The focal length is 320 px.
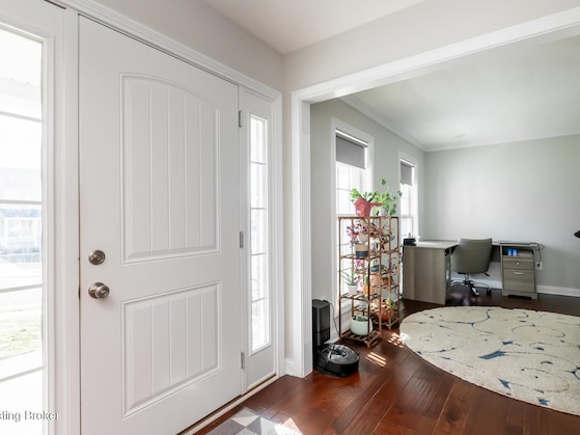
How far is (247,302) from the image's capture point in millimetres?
2168

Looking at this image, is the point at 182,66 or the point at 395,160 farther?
the point at 395,160

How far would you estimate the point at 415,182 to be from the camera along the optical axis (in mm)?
5768

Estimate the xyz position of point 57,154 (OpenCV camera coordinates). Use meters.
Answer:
(-0.95, -0.26, 1.26)

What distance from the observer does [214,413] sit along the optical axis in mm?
1896

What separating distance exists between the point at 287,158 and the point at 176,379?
1644 millimetres

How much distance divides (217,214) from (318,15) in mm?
1419

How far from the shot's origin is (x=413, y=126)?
4641 millimetres

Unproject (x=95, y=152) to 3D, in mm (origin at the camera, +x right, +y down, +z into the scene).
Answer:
(-861, -289, 1375)

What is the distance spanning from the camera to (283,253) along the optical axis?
2457 mm

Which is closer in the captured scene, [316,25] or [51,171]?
[51,171]

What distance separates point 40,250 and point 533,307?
5.39m

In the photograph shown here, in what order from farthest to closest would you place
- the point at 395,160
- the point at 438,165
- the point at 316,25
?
the point at 438,165
the point at 395,160
the point at 316,25

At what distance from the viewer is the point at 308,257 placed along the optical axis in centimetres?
246

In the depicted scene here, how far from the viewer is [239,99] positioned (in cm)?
212

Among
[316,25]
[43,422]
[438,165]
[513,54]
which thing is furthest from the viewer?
[438,165]

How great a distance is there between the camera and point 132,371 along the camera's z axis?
4.94ft

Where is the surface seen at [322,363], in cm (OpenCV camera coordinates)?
(25, 116, 252)

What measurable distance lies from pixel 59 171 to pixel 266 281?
1486 millimetres

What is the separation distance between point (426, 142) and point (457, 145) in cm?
60

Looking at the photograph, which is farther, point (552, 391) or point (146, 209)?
point (552, 391)

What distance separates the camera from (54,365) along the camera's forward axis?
4.09ft

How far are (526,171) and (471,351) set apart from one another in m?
3.90
